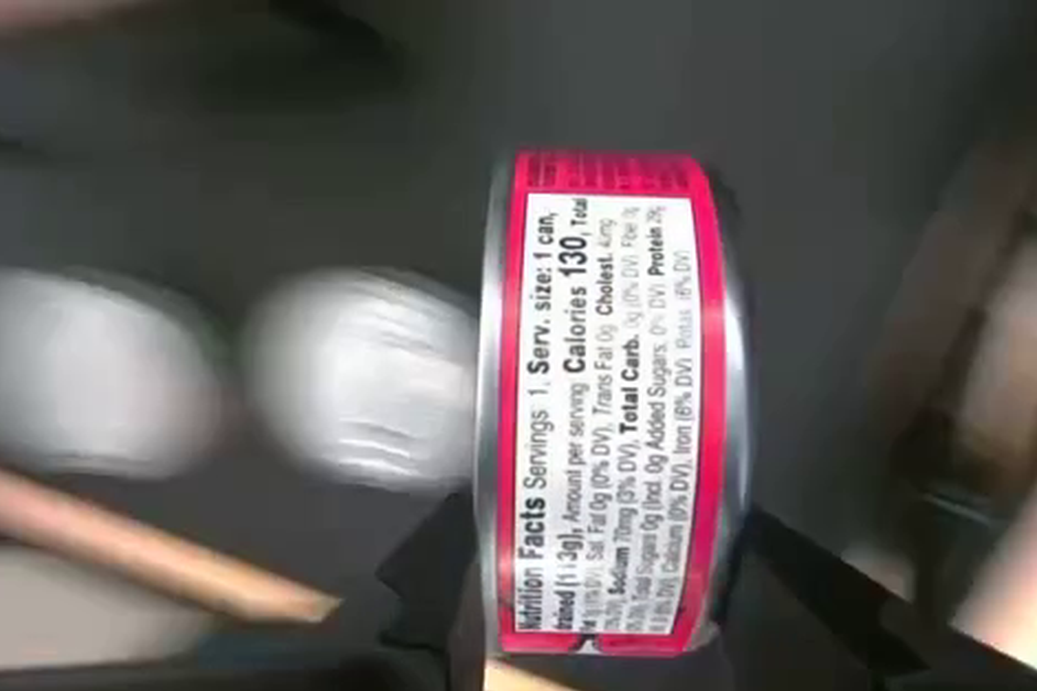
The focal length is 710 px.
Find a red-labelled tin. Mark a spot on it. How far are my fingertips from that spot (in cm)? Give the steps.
Where the fingertips would meet: pixel (622, 521), depth ~ 10.9 cm
Red-labelled tin: pixel (602, 397), depth ~ 8.2 cm
Forward = object depth - fingertip depth = 8.2 - 10.9 = -2.7 cm
Right of the fingertips ~ -0.5 cm
Down from the fingertips ~ -1.9 cm
Total distance = sqrt(forward**2 + right**2 + down**2) = sqrt((-2.7)**2 + (-0.5)**2 + (-1.9)**2) = 3.3 cm
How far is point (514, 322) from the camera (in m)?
0.083
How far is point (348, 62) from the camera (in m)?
0.280
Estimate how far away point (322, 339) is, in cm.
28.8
